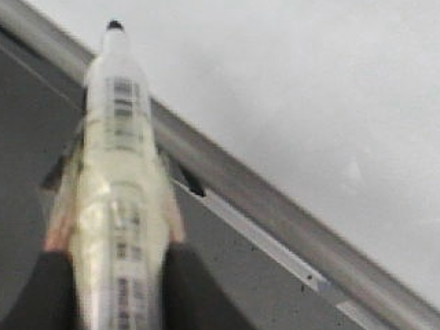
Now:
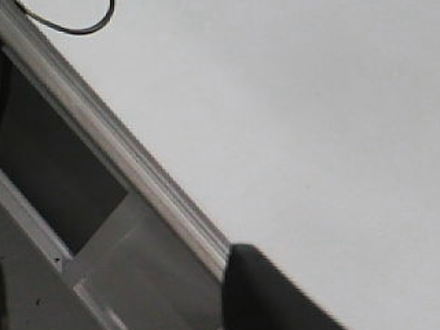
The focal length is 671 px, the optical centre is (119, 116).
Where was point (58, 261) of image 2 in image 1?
[311, 280]
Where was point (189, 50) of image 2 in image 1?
[409, 136]
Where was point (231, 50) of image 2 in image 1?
out of view
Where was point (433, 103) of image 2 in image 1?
out of view
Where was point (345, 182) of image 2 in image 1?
out of view
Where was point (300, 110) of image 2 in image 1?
out of view
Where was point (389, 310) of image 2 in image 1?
out of view
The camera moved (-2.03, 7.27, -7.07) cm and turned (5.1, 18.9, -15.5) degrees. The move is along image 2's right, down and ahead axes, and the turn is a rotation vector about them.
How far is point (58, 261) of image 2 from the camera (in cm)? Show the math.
In image 1: (311, 280)
Lens distortion: small
Without the rotation = (311, 280) rotated by (-5.1, -18.9, 15.5) degrees = (31, 355)
Disparity in y = 355 - 261 = 94 px
Pixels from centre = 355 - 116 = 239 px
Depth = (focal length * move down - pixels from centre * move ahead) / disparity = (671 * 7.27 - 239 * (-7.07)) / 94 = (4878.17 - (-1689.73)) / 94 = 6567.9 / 94 = 69.9 cm
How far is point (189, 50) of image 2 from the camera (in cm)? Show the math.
In image 1: (409, 136)
Lens distortion: small
Without the rotation = (409, 136) rotated by (-5.1, -18.9, 15.5) degrees = (153, 235)
Disparity in y = 235 - 50 = 185 px
Pixels from centre = 235 - 116 = 119 px
Depth = (focal length * move down - pixels from centre * move ahead) / disparity = (671 * 7.27 - 119 * (-7.07)) / 185 = (4878.17 - (-841.33)) / 185 = 5719.5 / 185 = 30.9 cm
